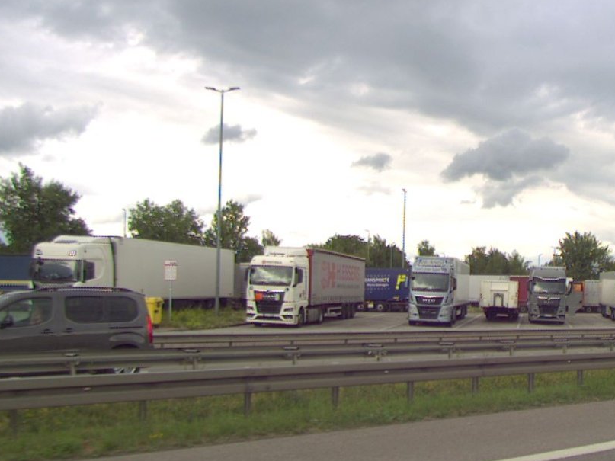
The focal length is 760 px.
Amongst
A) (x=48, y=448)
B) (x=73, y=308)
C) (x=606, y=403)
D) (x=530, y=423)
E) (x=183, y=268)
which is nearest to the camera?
(x=48, y=448)

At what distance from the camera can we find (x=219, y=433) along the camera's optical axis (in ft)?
28.5

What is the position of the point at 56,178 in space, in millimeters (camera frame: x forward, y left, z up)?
(79897, 24008, 4626)

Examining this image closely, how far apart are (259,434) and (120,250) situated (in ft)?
95.5

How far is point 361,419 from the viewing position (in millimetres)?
9584

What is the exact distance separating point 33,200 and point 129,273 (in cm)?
4413

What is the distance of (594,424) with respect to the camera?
9111 mm

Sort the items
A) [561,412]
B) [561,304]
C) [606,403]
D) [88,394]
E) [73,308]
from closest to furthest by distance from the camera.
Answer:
[88,394], [561,412], [606,403], [73,308], [561,304]

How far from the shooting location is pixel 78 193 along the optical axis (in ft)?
265

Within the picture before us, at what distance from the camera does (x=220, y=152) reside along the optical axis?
42.4m

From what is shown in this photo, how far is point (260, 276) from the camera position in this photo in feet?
125

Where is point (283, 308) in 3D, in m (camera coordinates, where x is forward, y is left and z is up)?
(37.42, 1.08, -3.70)

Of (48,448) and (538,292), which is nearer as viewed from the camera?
(48,448)

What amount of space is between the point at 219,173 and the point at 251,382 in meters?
33.6

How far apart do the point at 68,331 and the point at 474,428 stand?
353 inches

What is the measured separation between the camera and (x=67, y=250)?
34.3m

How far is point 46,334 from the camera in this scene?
14949mm

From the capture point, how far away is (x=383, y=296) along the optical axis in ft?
228

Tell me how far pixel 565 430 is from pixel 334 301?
38523 millimetres

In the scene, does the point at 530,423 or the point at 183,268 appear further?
the point at 183,268

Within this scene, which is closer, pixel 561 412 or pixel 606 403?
pixel 561 412

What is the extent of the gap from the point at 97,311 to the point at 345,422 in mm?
7879

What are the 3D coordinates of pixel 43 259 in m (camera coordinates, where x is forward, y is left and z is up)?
(34.56, 11.00, -1.31)
